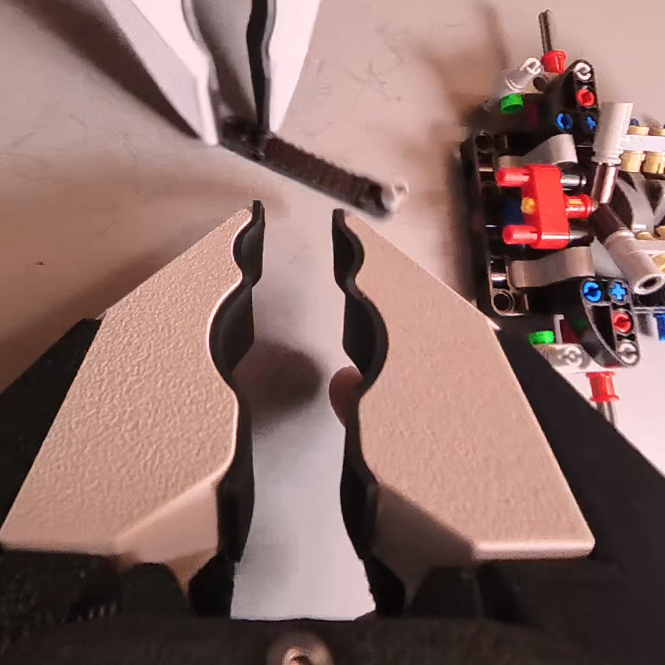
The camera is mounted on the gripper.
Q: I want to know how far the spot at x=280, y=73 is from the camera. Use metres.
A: 0.14 metres
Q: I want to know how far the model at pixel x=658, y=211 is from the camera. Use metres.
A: 0.16 metres
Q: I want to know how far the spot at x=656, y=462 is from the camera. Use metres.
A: 0.18 metres
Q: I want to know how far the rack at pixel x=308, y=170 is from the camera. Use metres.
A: 0.16 metres
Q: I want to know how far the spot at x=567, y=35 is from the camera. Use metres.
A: 0.19 metres
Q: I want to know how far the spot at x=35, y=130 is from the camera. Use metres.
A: 0.15 metres
